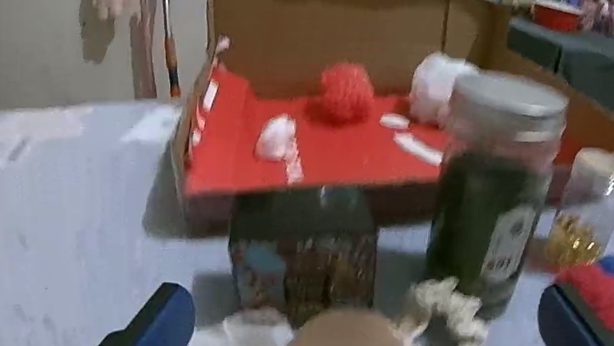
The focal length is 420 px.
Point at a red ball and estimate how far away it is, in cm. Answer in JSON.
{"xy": [347, 101], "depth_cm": 41.0}
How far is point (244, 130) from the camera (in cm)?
38.6
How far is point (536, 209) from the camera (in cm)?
18.8
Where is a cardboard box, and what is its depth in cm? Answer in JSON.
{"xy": [286, 33], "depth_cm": 45.7}
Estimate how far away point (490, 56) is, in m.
0.519
